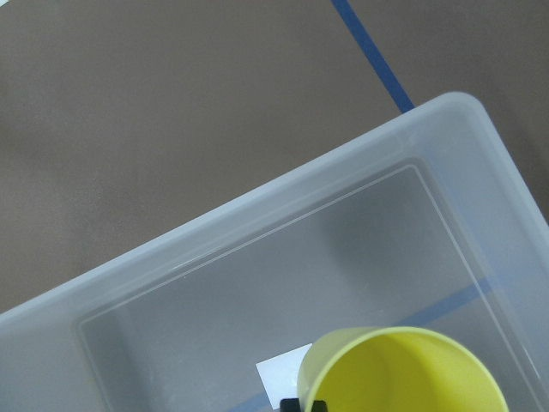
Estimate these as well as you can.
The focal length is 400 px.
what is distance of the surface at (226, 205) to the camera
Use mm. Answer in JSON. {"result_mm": 212}
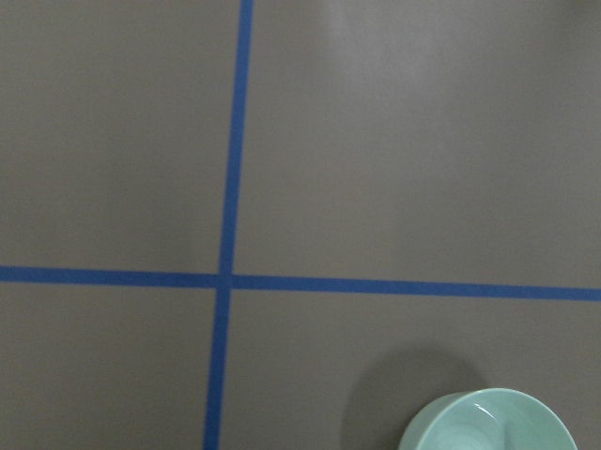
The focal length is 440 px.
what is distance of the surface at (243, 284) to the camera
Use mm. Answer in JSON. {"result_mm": 298}
